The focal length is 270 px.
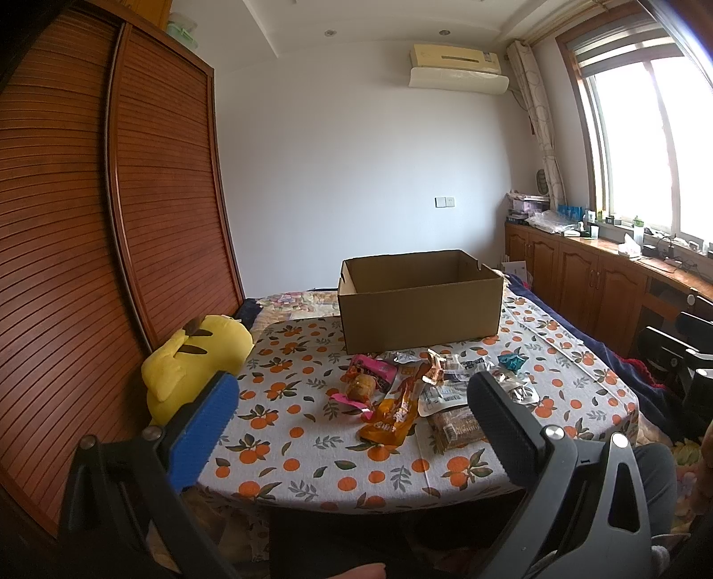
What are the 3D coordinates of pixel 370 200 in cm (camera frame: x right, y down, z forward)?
(13.0, -76.7, 212.4)

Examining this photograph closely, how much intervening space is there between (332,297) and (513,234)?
1.68 metres

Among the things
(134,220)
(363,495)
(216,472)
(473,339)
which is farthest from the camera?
(134,220)

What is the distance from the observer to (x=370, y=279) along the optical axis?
2.243ft

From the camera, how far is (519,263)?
1.95m

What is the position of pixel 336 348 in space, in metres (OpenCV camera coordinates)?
(-0.036, 0.106, 0.533)

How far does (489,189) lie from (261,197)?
1.96m

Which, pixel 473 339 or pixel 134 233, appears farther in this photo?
pixel 134 233

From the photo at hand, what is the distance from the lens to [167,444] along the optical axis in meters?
0.06

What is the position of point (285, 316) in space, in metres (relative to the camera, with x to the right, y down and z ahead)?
(-0.324, 0.102, 1.254)

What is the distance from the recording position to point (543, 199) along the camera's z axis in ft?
5.81

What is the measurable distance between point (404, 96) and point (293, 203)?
130.9cm

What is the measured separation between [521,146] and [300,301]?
2.34 meters

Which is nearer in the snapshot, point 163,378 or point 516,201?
point 163,378

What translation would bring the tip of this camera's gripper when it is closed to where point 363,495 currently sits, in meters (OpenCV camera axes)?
(0.010, 0.180, 0.105)

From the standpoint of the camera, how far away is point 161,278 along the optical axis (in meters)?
0.72

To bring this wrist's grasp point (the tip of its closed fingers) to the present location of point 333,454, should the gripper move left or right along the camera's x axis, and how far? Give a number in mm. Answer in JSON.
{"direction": "left", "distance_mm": 27}

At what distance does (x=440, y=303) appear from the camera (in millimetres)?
462

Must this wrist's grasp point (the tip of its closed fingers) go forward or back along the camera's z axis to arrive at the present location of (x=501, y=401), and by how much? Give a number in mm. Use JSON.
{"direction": "back", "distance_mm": 48}

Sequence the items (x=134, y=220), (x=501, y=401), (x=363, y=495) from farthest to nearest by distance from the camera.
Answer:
(x=134, y=220)
(x=363, y=495)
(x=501, y=401)

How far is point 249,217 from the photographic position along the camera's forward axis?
2157mm

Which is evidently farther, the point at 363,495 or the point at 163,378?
the point at 163,378

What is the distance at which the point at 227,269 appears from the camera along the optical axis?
1240mm

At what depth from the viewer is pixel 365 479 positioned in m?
0.26

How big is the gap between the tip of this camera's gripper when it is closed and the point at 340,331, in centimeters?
46.8

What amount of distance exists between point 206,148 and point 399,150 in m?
1.50

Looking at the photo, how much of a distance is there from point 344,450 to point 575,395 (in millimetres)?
353
